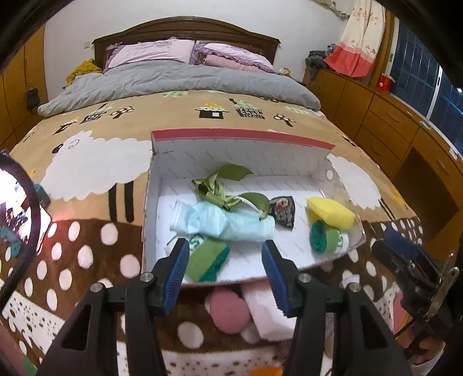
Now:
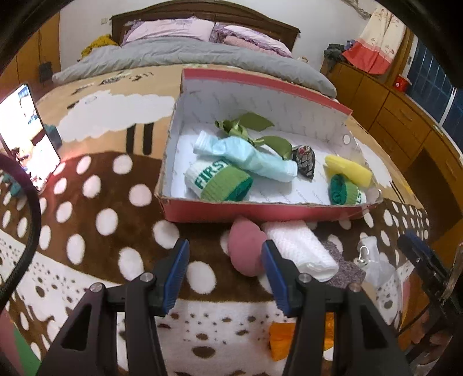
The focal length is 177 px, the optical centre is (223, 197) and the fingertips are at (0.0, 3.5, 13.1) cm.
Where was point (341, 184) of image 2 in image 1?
[321, 232]
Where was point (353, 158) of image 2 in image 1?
[336, 195]
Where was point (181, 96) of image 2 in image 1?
[154, 158]
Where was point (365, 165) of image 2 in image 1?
[348, 204]
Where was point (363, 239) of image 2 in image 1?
[345, 280]
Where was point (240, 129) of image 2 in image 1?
[216, 187]
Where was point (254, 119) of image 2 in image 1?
[232, 170]
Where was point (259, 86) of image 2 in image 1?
[233, 139]
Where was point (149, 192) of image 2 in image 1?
[137, 262]
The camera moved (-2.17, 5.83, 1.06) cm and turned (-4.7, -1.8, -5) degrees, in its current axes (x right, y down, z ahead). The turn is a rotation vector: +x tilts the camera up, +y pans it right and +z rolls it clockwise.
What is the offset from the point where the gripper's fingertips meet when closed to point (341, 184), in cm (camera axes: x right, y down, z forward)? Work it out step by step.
Match in image 1: (321, 232)
Lens distortion: too large to triangulate
Depth ≈ 19.8 cm
Right of the camera ≈ 15.6 cm
Down from the camera ≈ -1.8 cm
From the fingertips = (right, down, depth) - fingertips = (15.6, -1.8, 19.8) - (0.0, 3.5, 13.1) = (15.6, -5.3, 6.7) cm
Between the fingers? no
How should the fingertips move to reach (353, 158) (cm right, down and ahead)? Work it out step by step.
Match in image 1: (336, 195)
Lens distortion: too large to triangulate
Depth ≈ 23.4 cm
Right of the camera ≈ 21.7 cm
Down from the camera ≈ -6.7 cm
From the fingertips = (right, down, depth) - fingertips = (21.7, -6.7, 23.4) - (0.0, 3.5, 13.1) = (21.7, -10.2, 10.3) cm
Between the fingers? no
